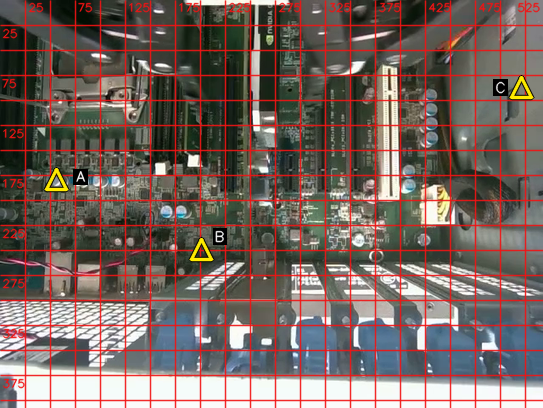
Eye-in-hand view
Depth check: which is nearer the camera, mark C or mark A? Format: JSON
{"value": "mark C"}

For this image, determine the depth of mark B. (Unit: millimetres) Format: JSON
{"value_mm": 221}

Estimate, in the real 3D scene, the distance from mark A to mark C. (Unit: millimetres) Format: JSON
{"value_mm": 269}

